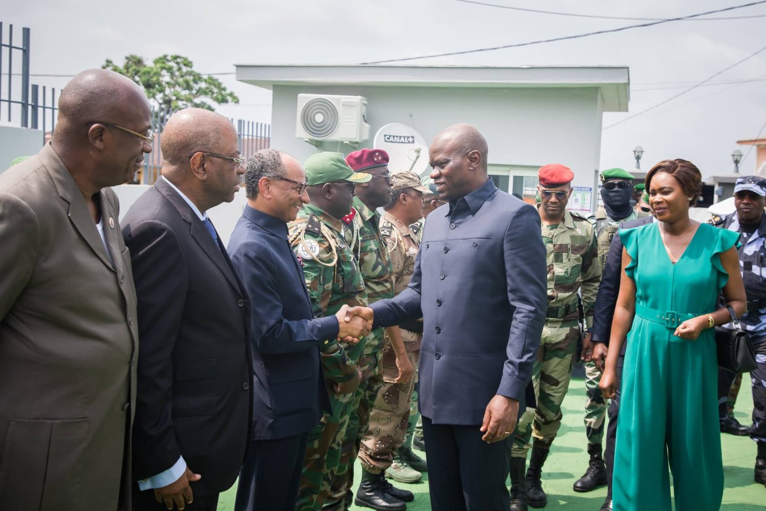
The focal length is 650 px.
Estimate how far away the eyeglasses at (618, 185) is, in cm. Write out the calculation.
Edges: (601, 186), (631, 184)
Real size ≈ 26.2 cm
Size in the image = √((631 - 601)² + (186 - 184)²) = 30 px
Distance from the camera = focal length × real size / size in the image = 650 × 26.2 / 30 = 567.7 cm
